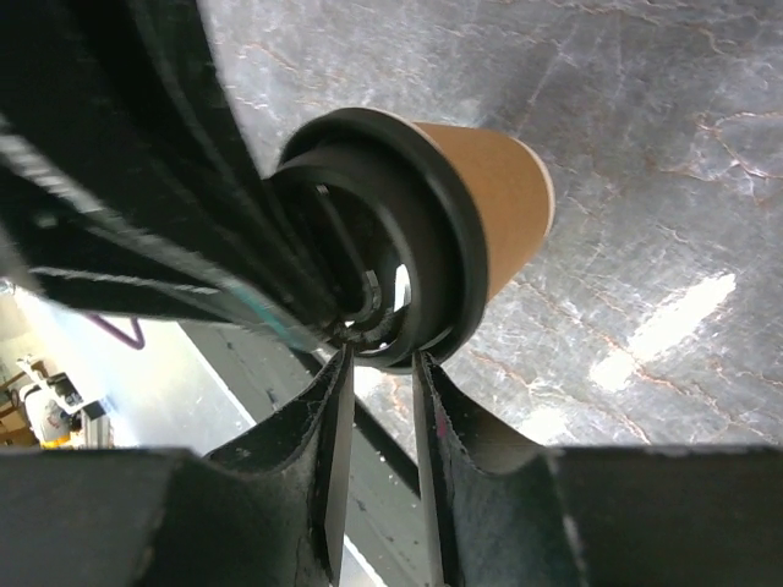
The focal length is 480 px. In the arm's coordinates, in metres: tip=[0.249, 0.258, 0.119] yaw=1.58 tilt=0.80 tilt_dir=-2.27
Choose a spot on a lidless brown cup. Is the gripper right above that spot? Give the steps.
Lidless brown cup: at (507, 177)
Where the gripper would land: (389, 357)
Offset right in the image ≈ 0.012 m
Offset up in the image ≈ 0.052 m
Image right, in the arm's axes = (cos(yaw), sin(yaw)) = (cos(1.58), sin(1.58)) = (-0.009, 1.000)
Image up, in the arm's axes = (-sin(yaw), cos(yaw)) = (-1.000, -0.009)
Move = offset right × image right + offset up × image up = 0.012 × (-0.009, 1.000) + 0.052 × (-1.000, -0.009) = (-0.052, 0.012) m
Target = tip + move = (0.249, 0.258) + (-0.052, 0.012) = (0.197, 0.270) m
Distance to move = √((-0.052)² + 0.012²) = 0.053 m
Lined up (within 0.02 m)? 0.053 ≥ 0.02, so no
